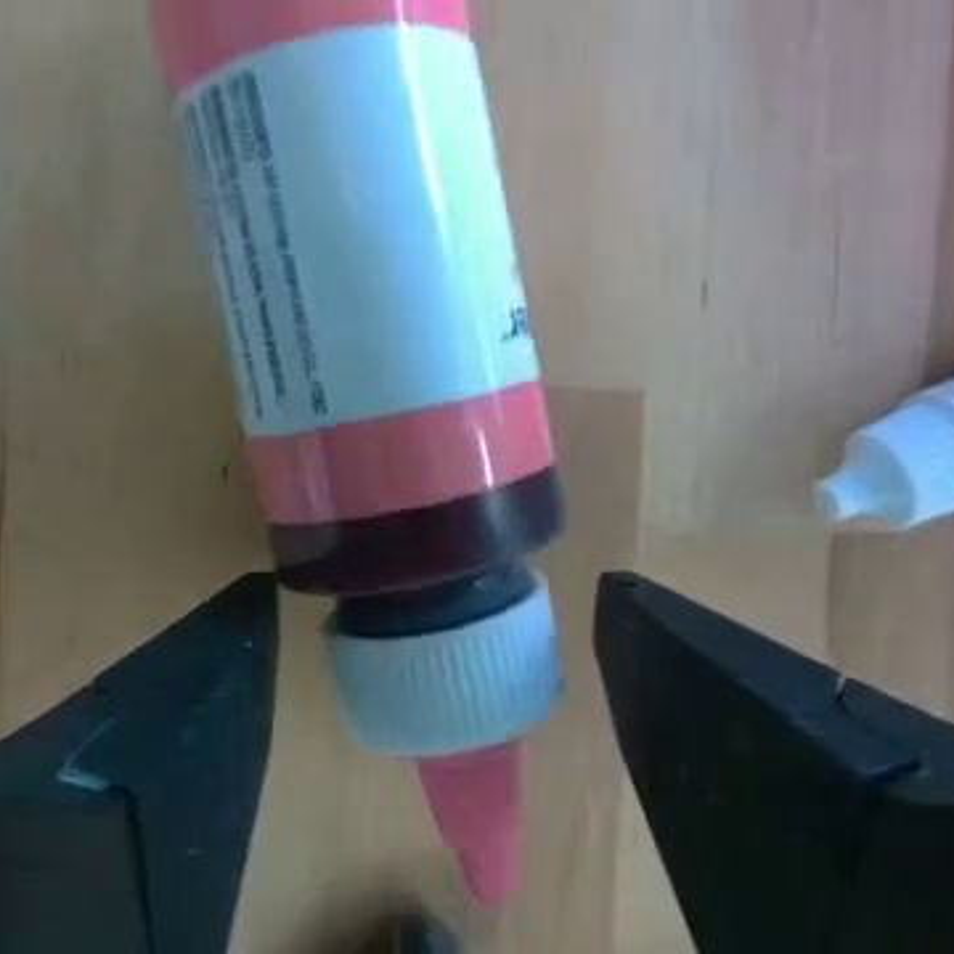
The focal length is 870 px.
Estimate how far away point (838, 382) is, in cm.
12.6
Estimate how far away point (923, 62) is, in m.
0.123
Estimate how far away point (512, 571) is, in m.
0.094
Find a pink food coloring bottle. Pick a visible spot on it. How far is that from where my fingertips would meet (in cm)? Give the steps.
Where the fingertips would meet: pixel (460, 622), depth: about 10.9 cm
Pink food coloring bottle: pixel (359, 279), depth: about 8.3 cm
Forward = object depth - fingertip depth = 8.3 - 10.9 = -2.6 cm
Right of the fingertips: about -1.2 cm
Down from the fingertips: about -3.7 cm
Distance = sqrt(forward^2 + right^2 + down^2) = sqrt((-2.6)^2 + (-1.2)^2 + (-3.7)^2) = 4.7 cm
